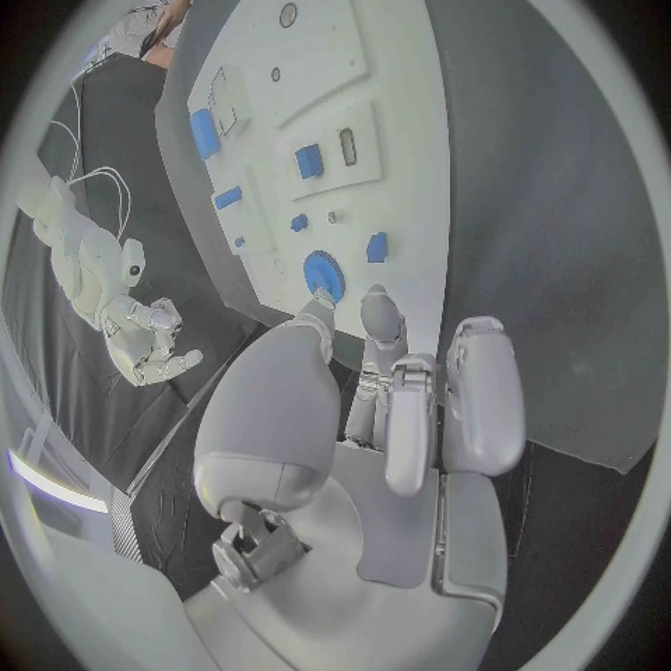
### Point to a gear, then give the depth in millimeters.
<323, 270>, 219 mm

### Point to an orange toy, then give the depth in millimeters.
Orange toy not visible

